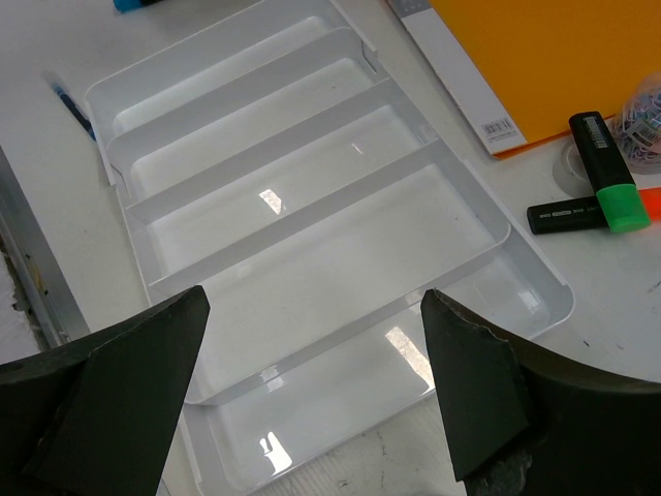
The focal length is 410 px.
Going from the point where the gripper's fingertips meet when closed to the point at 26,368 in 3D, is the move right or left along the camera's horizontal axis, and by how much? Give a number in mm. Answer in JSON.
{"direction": "left", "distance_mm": 52}

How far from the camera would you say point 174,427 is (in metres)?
0.122

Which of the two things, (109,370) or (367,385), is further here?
(367,385)

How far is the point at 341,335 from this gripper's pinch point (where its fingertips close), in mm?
157

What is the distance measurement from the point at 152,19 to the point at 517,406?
59.5 cm

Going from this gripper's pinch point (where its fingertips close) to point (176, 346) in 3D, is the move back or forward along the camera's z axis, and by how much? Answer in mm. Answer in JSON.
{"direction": "back", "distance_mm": 27}

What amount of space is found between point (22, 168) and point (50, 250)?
4.72 inches

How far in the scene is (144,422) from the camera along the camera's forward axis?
0.102 metres

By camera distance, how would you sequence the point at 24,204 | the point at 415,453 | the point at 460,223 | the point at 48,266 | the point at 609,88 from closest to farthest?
the point at 415,453 < the point at 460,223 < the point at 609,88 < the point at 48,266 < the point at 24,204

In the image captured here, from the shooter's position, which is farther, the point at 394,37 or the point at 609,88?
the point at 394,37

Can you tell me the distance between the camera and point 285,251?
344 mm

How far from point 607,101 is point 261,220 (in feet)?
1.062

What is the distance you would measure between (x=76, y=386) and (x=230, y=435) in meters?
0.244

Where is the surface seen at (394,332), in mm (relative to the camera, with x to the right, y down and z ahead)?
(48, 59, 305)

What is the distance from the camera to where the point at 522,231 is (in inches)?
11.01

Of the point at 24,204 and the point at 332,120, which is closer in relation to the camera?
the point at 332,120

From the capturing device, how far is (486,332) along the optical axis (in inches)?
3.95

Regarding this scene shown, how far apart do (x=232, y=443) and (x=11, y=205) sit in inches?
13.81

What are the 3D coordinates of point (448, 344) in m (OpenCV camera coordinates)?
(0.035, 0.027, 0.120)

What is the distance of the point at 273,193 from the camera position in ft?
1.209

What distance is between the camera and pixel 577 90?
1.186 ft

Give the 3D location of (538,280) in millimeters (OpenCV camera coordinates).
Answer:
(148, 19, 286)

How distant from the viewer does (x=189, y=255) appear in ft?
1.169

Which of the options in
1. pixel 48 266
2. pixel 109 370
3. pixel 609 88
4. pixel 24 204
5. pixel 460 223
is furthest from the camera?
pixel 24 204

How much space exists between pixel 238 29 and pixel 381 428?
0.413 m

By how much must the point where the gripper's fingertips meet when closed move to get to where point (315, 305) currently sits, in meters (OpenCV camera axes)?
(-0.006, 0.024, 0.173)

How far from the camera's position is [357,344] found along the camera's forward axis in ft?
1.003
